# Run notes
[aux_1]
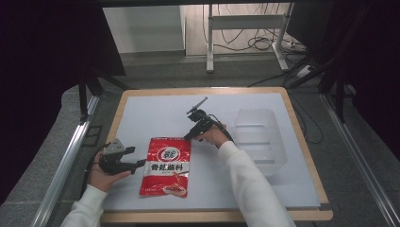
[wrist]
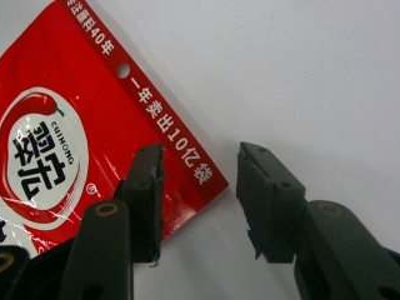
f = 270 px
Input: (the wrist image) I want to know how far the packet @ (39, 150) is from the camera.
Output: 5.6 in
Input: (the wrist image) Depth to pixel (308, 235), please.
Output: 2.6 in
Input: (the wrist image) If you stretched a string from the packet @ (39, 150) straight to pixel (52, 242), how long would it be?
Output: 1.9 in
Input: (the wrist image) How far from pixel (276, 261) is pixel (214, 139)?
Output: 2.4 in
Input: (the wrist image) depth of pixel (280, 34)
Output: 4.8 in
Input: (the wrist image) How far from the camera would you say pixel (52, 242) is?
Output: 5.1 in
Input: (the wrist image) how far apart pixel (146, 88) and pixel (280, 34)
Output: 2.6 in
